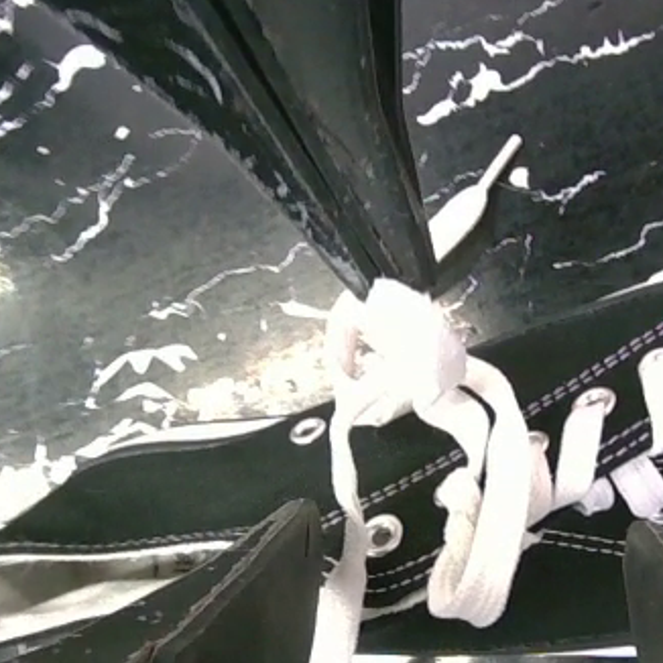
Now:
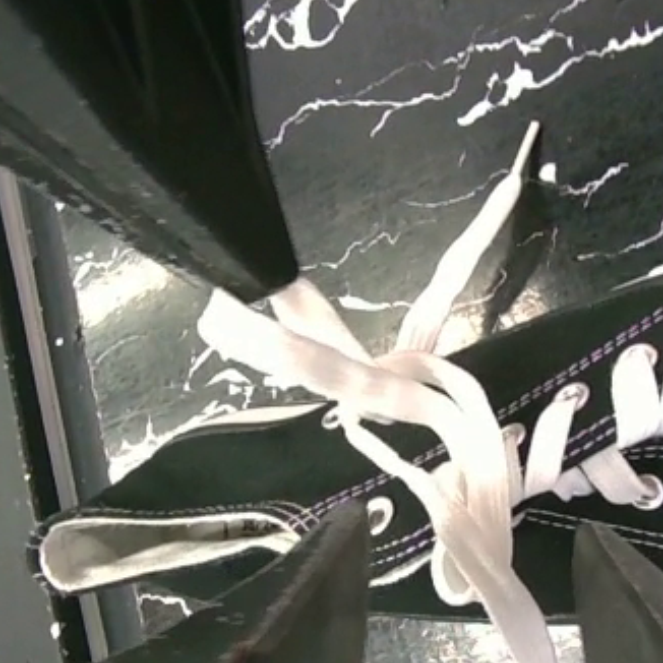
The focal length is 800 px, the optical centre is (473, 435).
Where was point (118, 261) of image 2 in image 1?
[0, 256]
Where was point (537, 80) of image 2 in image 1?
[506, 82]
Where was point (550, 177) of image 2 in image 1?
[521, 182]
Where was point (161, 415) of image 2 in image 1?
[57, 437]
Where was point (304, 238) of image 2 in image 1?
[237, 239]
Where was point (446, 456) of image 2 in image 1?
[462, 463]
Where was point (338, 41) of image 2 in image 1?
hidden
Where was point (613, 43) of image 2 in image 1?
[585, 50]
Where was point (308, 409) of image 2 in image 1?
[264, 424]
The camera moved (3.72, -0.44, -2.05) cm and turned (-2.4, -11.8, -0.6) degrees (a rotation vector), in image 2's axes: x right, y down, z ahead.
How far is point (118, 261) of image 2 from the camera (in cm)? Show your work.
Same point in image 1: (0, 256)
Lens distortion: too large to triangulate
Depth by eye ≈ 30.7 cm
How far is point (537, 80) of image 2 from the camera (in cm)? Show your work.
Same point in image 1: (506, 82)
Lens distortion: small
Corrected for the turn = (506, 82) rotated by (2.4, 11.8, 0.6) degrees = (681, 30)
Disparity in x = 681 - 537 = 144 px
Pixels from centre = 681 - 473 = 208 px
Depth = (focal length * move right - pixels from centre * move ahead) / disparity = (800 * 3.72 - 208 * (-2.05)) / 144 = (2976 - (-426.4)) / 144 = 3402.4 / 144 = 23.6 cm
